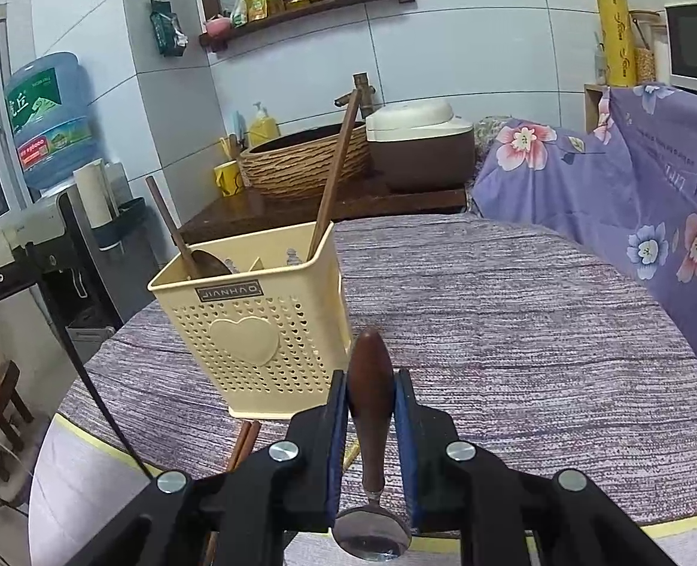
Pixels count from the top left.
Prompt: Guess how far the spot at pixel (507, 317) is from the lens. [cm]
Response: 36.6 centimeters.

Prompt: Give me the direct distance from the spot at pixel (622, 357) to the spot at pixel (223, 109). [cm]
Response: 138.8 centimeters.

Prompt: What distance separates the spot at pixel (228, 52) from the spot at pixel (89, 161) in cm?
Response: 62.0 centimeters.

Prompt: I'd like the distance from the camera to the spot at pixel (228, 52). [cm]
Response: 109.0 centimeters.

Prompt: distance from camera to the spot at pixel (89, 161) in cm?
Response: 86.2 centimeters.

